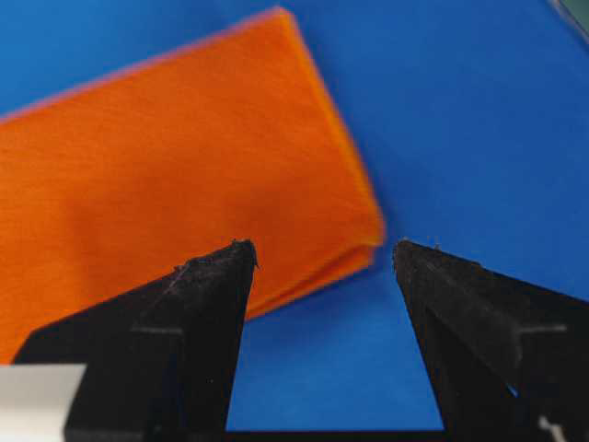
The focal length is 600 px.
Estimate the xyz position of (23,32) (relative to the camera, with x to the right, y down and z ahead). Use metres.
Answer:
(-0.145, -0.107, 0.325)

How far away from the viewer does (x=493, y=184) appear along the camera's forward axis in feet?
0.953

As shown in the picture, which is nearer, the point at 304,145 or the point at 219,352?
the point at 219,352

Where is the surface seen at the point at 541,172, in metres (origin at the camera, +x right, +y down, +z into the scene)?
(0.123, -0.028, 0.293)

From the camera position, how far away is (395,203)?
288 mm

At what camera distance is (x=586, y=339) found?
83 millimetres

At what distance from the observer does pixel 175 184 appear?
286 mm

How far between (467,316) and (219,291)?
0.148ft

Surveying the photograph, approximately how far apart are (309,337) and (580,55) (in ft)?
0.685

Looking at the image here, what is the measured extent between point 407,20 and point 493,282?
25.0 centimetres

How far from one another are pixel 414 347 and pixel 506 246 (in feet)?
0.217

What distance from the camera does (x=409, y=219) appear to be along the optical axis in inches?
11.22

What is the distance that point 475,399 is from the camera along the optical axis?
11.6 centimetres

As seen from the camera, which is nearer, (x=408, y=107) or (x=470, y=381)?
(x=470, y=381)

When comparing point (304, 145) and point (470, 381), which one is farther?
point (304, 145)

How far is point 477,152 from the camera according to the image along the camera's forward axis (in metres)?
0.297

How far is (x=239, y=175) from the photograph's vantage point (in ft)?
0.944

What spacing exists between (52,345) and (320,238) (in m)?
0.199

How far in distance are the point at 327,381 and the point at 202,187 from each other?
10.7 centimetres

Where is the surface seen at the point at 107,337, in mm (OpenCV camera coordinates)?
(-26, 15, 84)

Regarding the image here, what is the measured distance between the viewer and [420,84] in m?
0.312
